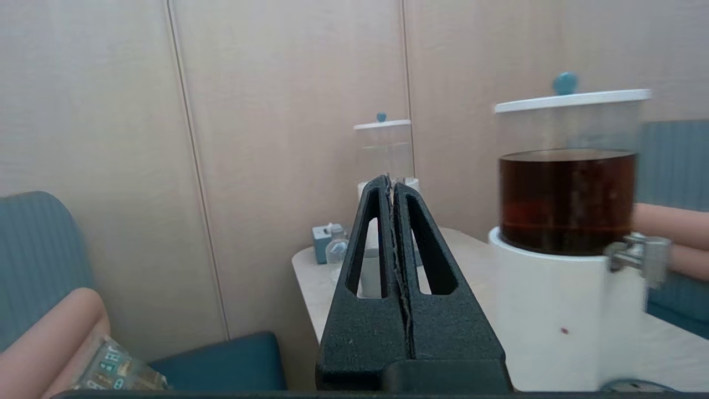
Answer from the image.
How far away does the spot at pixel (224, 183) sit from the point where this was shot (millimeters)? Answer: 1312 mm
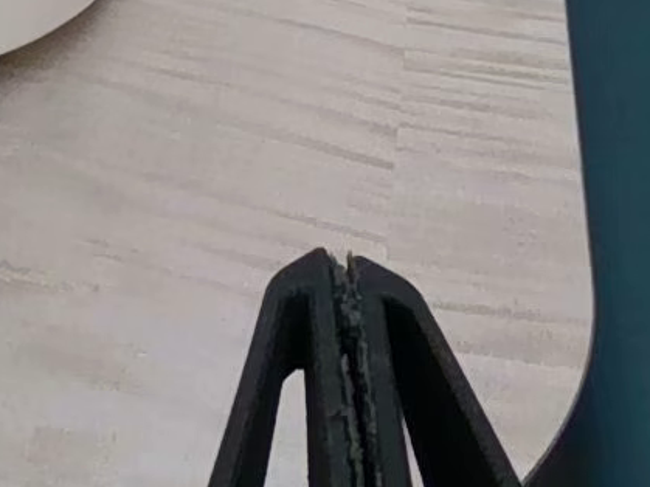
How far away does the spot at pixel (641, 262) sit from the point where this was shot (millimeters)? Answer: 763 mm
